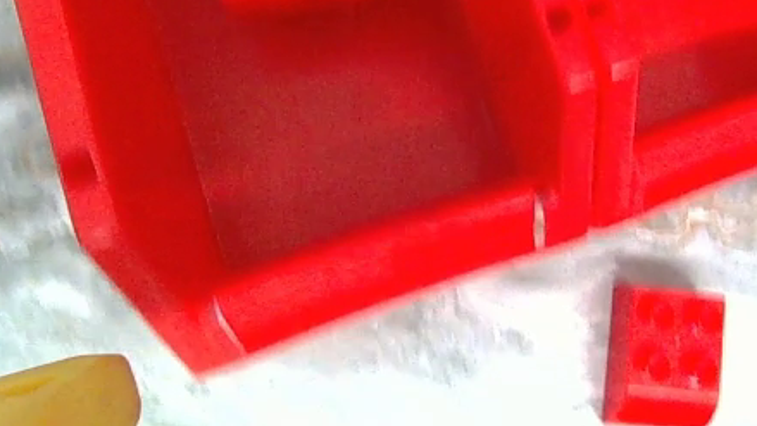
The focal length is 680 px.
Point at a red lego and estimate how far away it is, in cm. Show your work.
Location: (666, 333)
Opposite edges: (659, 425), (670, 291)
Apparent size = √((670 − 659)² + (425 − 291)²) = 134 px
Physical size ≈ 4.3 cm
Depth = focal length × physical size ÷ apparent size = 680 × 4.3 ÷ 134 = 21.8 cm
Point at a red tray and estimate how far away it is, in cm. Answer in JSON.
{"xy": [364, 49], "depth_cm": 23.1}
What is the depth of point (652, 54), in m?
0.24
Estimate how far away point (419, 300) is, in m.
0.23
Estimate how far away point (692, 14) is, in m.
0.25
